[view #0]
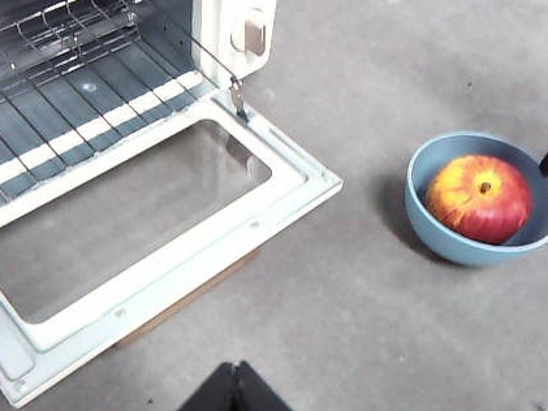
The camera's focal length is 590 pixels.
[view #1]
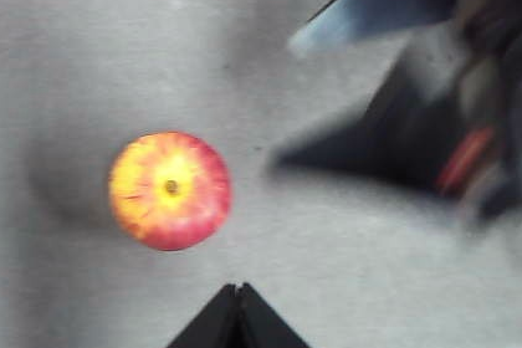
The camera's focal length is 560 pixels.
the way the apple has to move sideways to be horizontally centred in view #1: right.
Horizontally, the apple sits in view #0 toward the right.
